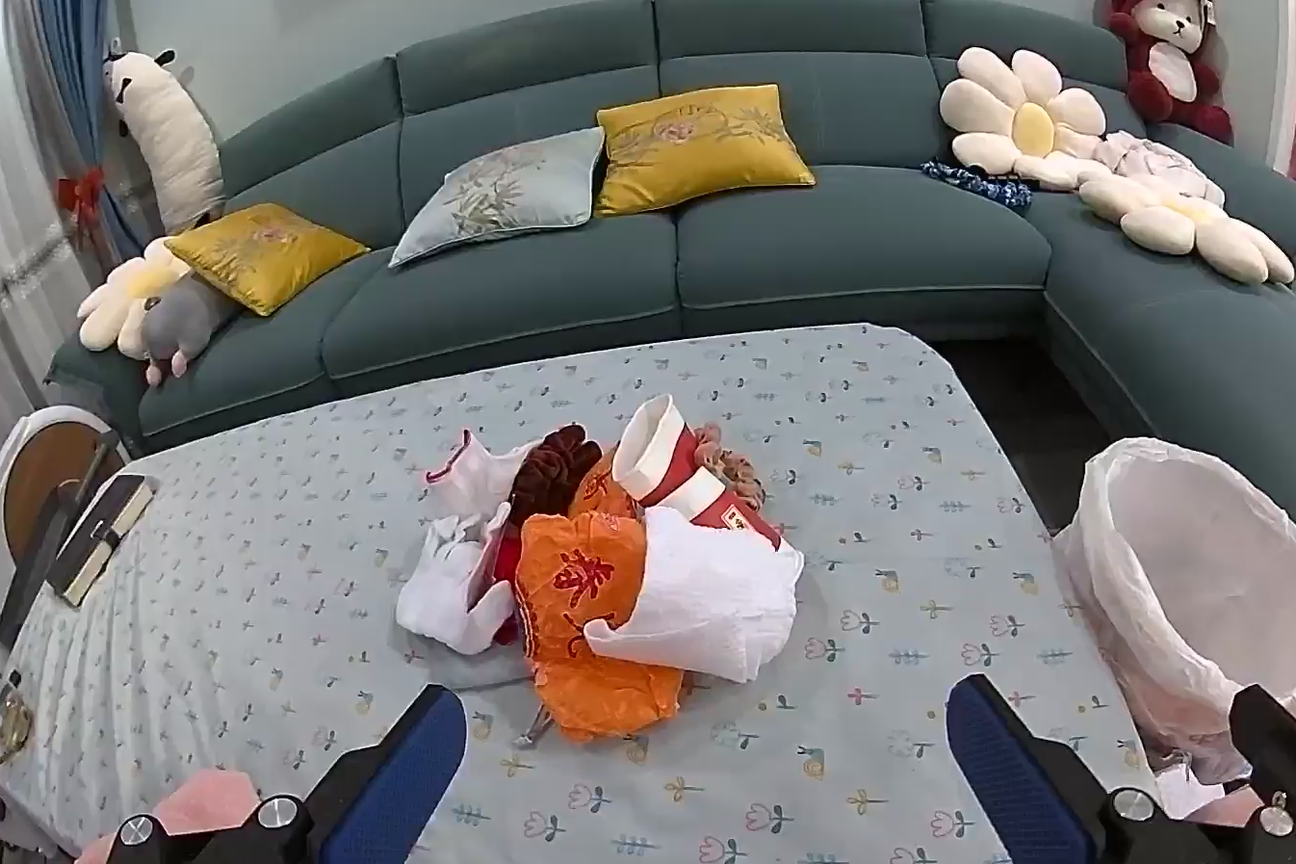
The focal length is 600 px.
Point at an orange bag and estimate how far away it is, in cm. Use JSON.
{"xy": [583, 568], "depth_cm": 31.8}
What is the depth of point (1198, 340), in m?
0.60
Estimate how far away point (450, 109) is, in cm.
119.3
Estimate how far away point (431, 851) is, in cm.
27.1
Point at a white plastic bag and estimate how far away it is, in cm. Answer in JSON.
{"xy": [1205, 595], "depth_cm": 41.3}
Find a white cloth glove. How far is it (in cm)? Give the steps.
Position in the image: (717, 590)
Edge pixels: (676, 667), (716, 528)
Apparent span = √((716 - 676)² + (667 - 528)²) = 145 px
Physical span ≈ 7.7 cm
Depth = focal length × physical span / apparent span = 600 × 7.7 / 145 = 31.9 cm
